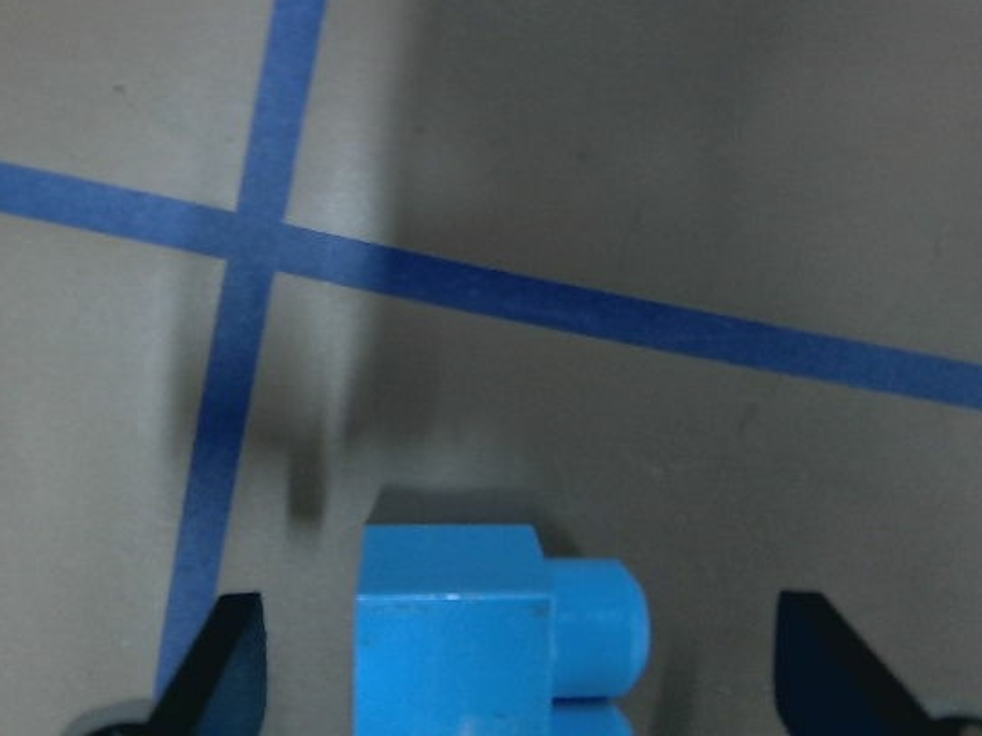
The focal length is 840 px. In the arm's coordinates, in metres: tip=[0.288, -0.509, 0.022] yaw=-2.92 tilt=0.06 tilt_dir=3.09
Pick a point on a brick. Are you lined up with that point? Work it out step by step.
Brick: pixel (455, 628)
Where the gripper would land: (526, 605)
Offset right in the picture ≈ -0.014 m
Offset up in the picture ≈ -0.002 m
Picture right, in the arm's axes = (cos(yaw), sin(yaw)) = (cos(-2.92), sin(-2.92)) = (-0.976, -0.220)
Picture up, in the arm's axes = (-sin(yaw), cos(yaw)) = (0.220, -0.976)
Move = offset right × picture right + offset up × picture up = -0.014 × (-0.976, -0.220) + (-0.002) × (0.220, -0.976) = (0.013, 0.005) m
Goal = tip + move = (0.288, -0.509) + (0.013, 0.005) = (0.301, -0.504) m
Distance to move = √(0.013² + 0.005²) = 0.014 m
Lined up (within 0.02 m)? 0.014 < 0.02, so yes
